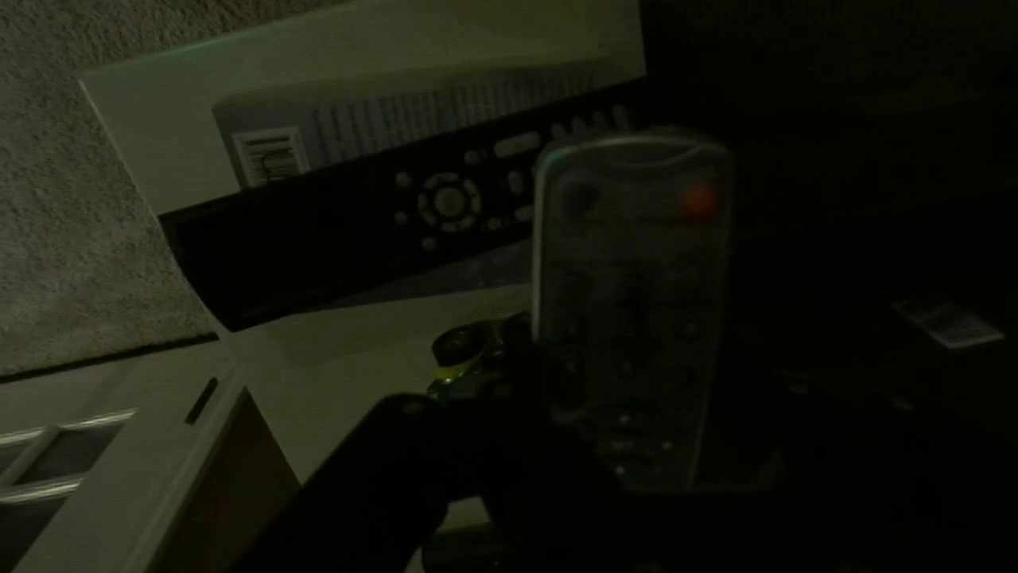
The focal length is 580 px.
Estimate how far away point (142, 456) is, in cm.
83.7
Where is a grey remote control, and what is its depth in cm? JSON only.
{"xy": [634, 188], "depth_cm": 13.9}
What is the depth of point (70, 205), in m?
1.019
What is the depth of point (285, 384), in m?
0.352
